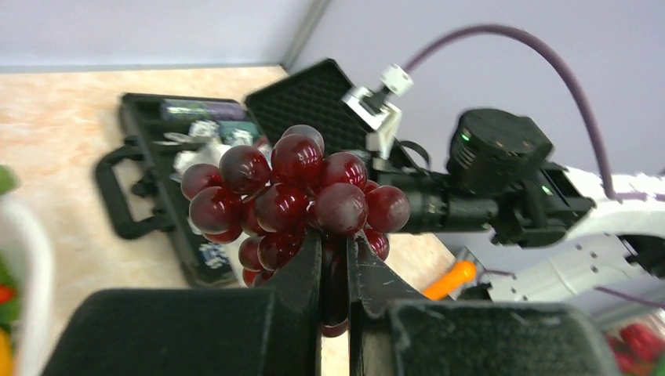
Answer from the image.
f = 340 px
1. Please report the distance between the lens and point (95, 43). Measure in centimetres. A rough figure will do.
~57 cm
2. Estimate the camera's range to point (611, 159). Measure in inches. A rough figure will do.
~26 in
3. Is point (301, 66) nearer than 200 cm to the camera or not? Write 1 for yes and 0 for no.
1
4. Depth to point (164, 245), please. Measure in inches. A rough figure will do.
~18 in
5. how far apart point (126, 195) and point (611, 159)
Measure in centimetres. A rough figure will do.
~86 cm
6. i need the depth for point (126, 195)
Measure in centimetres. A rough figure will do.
~46 cm
